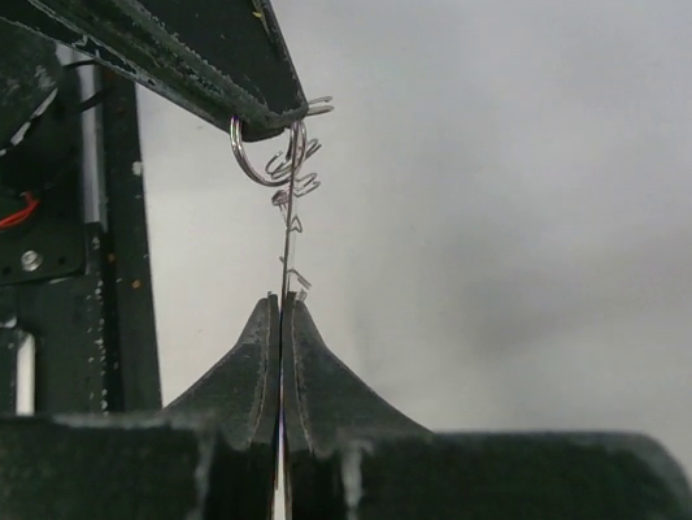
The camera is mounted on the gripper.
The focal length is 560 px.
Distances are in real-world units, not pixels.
Q1. Compute the norm of the vector from point <569, 0> to point <51, 276>.
A1. 51.4 centimeters

Q2. In this photo, does point <51, 276> lie less than 17 centimeters from the point the shot was taken from? Reply YES or NO.
A2. NO

Q3. Say which is more distant from the camera: point <569, 0> or point <388, 362>.
A3. point <569, 0>

Q4. How far is point <416, 518> away from point <407, 242>?
A4. 39.3 centimeters

Q5. What's the distance from my viewpoint to point <596, 243>?
A5. 43.3 centimeters

Q6. Depth to point <416, 518>, please.
A6. 3.1 centimeters

Q7. What is the depth value of point <146, 264>?
A7. 40.5 centimeters

Q8. So how far is point <146, 264> from point <596, 243>?
A8. 33.4 centimeters

